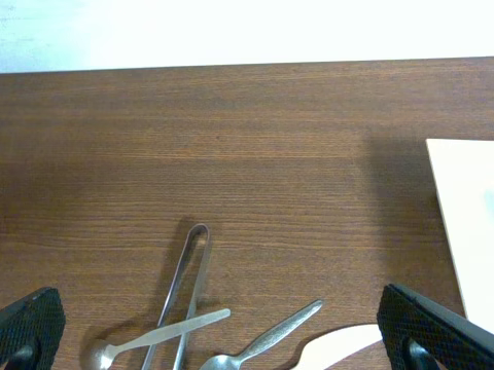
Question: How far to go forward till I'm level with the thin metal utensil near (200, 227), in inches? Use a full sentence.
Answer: In the gripper's forward direction, the gap from the tips to the thin metal utensil near (200, 227) measures 8.5 in.

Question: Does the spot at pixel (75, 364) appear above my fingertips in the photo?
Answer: No.

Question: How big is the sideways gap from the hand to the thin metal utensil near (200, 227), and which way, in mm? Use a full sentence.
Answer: To line the gripper up with the thin metal utensil near (200, 227), it needs to move 24 mm left.

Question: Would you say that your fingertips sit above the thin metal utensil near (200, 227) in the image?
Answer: No.

